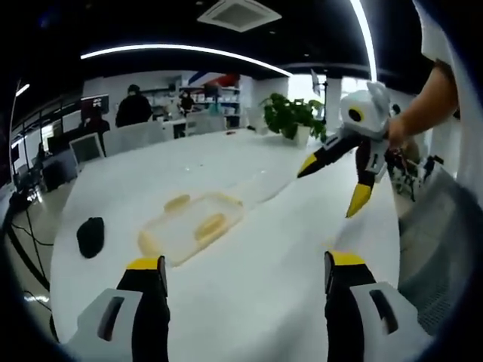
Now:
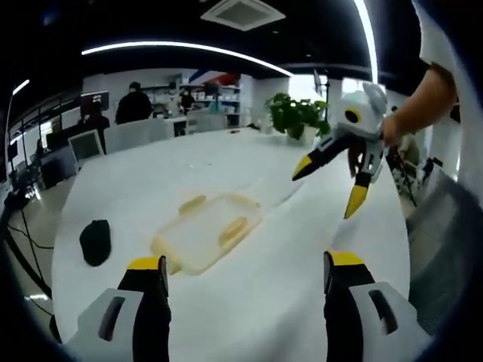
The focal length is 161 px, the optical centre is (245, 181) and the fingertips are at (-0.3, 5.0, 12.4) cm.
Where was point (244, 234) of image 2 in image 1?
[223, 231]
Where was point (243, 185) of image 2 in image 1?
[229, 184]
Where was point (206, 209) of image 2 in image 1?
[190, 207]
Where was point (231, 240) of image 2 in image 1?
[208, 235]
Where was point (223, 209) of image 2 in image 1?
[207, 207]
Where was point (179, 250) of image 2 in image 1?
[164, 244]
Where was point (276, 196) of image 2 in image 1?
[263, 195]
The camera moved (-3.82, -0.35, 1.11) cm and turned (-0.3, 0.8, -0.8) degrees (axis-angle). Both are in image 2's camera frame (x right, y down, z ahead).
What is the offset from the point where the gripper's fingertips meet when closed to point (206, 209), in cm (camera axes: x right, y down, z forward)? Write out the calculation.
Match in image 1: (190, 207)
Lens distortion: too large to triangulate
Depth ≈ 29.5 cm
Right of the camera ≈ -7.5 cm
Down from the camera ≈ 5.3 cm
Offset = (right, down, depth) − fingertips = (-7.5, 5.3, 29.5) − (-0.3, 5.0, 12.4) = (-7.2, 0.3, 17.1) cm
Between the fingers? no
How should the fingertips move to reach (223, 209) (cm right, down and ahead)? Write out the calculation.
Match in image 1: (207, 207)
Lens distortion: small
Corrected for the turn = (207, 207) rotated by (0.3, -0.8, 0.8) degrees = (204, 206)
Parallax in x = 204 − 223 = -19 px
Pixels from centre = 204 − 245 = -41 px
Depth = (focal length × move right − pixels from centre × move ahead) / parallax = (161 × (-3.82) − (-41) × 1.11) / (-19) = (-615.02 − (-45.51)) / (-19) = -569.51 / (-19) = 30.0 cm
Right of the camera ≈ -4.3 cm
Down from the camera ≈ 5.3 cm
Offset = (right, down, depth) − fingertips = (-4.3, 5.3, 30.0) − (-0.3, 5.0, 12.4) = (-4.0, 0.3, 17.6) cm
Between the fingers? no
